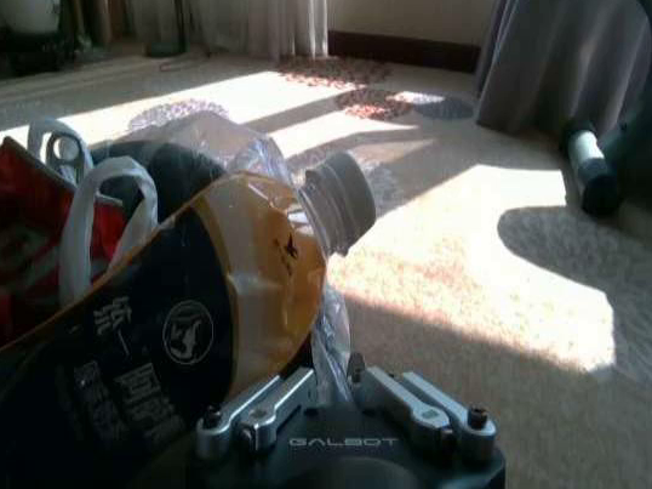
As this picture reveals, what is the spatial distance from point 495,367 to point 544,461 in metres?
0.131

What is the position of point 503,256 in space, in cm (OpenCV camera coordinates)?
(38.2, 1.9, 86.5)

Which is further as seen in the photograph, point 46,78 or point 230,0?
point 230,0

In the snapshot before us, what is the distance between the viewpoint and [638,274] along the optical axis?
2.717 ft

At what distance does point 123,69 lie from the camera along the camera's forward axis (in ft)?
6.098

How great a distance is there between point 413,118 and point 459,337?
862 millimetres

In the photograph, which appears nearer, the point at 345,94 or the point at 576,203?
the point at 576,203

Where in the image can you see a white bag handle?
(99, 210)

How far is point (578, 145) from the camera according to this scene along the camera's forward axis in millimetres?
1109

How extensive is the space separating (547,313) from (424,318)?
0.228 meters

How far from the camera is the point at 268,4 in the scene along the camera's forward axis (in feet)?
6.304

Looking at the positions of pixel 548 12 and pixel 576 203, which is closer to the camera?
pixel 576 203

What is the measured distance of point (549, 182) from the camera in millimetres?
1096

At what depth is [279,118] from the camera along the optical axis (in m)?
1.411

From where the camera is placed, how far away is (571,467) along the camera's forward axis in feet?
1.779

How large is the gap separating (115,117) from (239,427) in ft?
5.101

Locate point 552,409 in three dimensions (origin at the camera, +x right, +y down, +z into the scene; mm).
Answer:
(336, 184, 603)

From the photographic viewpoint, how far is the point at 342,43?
201.1 centimetres
